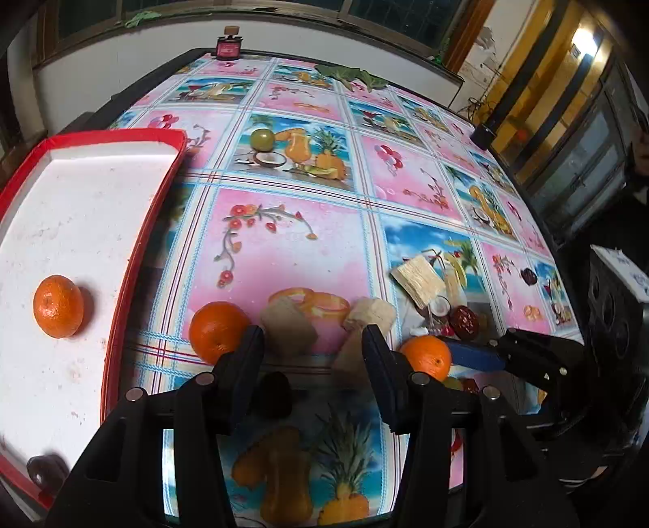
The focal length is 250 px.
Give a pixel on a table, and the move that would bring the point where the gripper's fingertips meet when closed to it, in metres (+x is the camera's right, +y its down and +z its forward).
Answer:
[410,195], offset (0.111, -0.115, 0.128)

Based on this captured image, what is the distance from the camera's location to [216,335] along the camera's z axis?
4.37 inches

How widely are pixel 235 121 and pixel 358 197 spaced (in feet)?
0.584

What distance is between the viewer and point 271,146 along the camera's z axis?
232mm

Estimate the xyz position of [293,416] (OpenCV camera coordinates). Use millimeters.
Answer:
(-11, 84, 122)

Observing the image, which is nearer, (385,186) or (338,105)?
(385,186)

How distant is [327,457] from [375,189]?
0.238m

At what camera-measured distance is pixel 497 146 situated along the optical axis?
108.8 cm

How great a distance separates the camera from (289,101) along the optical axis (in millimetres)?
317

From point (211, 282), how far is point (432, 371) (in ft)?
0.487

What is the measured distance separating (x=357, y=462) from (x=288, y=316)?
10.0 cm

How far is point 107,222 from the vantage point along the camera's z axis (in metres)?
0.141

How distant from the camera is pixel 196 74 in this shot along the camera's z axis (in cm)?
33.1

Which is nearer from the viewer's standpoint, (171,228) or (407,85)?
(171,228)

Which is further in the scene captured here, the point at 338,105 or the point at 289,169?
the point at 338,105

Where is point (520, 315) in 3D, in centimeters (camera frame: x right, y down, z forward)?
(24.7, 5.9, 21.5)

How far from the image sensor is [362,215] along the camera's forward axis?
21.9 centimetres

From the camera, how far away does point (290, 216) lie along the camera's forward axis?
0.197 m
